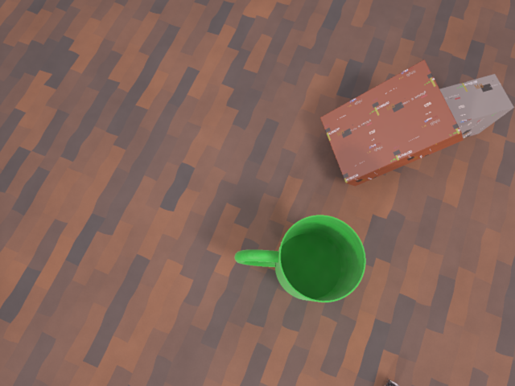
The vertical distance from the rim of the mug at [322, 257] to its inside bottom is 8.4 cm.
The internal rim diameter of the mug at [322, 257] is 6.8 cm.
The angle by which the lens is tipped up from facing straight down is 16 degrees.
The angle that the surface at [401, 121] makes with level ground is 34 degrees.
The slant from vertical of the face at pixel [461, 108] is 90 degrees.
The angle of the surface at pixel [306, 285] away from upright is 90 degrees.
